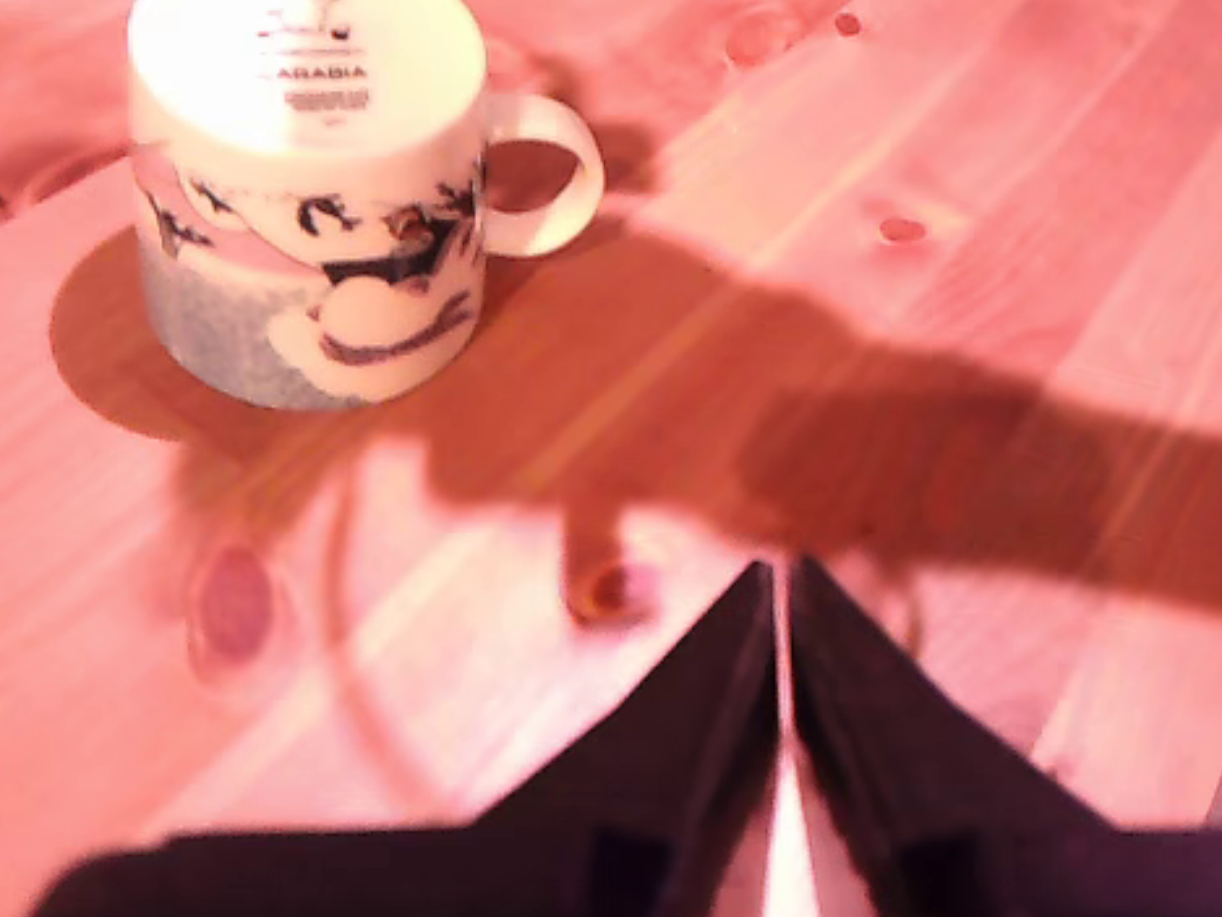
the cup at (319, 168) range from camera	9.4 in
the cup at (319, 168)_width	4.2 in
